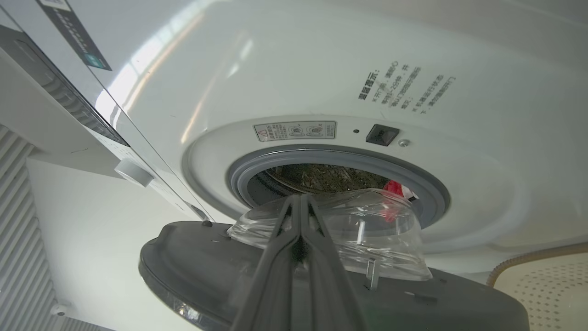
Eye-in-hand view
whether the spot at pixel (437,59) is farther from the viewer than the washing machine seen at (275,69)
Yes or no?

no

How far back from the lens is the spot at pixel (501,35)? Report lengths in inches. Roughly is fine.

About 3 inches from the camera.

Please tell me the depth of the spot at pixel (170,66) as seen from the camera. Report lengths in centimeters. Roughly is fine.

It's about 14 centimeters away.

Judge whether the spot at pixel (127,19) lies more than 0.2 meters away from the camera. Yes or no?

no

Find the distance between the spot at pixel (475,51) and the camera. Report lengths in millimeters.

It's roughly 93 millimeters from the lens.

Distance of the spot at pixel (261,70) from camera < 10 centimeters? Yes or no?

no

